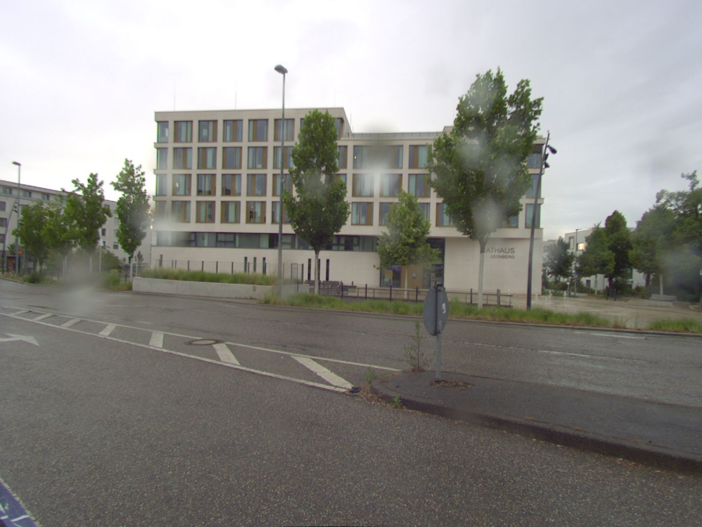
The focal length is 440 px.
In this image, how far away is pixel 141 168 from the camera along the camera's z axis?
83.0 ft

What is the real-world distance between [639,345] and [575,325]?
9.58 ft

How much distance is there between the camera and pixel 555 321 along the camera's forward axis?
40.8ft

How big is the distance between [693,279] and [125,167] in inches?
2457

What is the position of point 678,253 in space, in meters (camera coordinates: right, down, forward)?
(24.90, -0.78, 34.49)

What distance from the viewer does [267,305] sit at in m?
17.4

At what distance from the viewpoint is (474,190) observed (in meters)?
15.6

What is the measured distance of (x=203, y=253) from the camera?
175ft

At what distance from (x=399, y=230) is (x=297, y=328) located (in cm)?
1856

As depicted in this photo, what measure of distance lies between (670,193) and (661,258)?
89.1 ft

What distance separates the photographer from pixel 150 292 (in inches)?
904

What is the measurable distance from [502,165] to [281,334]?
875 centimetres

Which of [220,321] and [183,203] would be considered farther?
[183,203]

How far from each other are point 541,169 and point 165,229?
150 feet

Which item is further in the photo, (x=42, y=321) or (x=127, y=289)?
(x=127, y=289)

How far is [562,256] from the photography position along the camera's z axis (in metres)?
56.8

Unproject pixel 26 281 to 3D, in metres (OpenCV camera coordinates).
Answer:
(-24.94, 1.37, 32.53)

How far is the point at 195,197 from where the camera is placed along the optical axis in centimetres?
5369

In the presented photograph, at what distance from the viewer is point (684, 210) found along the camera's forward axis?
185 feet

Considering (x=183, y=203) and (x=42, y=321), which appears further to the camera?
(x=183, y=203)

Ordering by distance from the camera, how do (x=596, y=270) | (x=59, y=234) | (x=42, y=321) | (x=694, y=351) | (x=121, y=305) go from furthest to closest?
(x=596, y=270)
(x=59, y=234)
(x=121, y=305)
(x=42, y=321)
(x=694, y=351)

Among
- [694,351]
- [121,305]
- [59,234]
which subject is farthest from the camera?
[59,234]

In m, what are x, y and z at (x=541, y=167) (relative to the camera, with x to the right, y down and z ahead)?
(9.34, -4.56, 21.95)
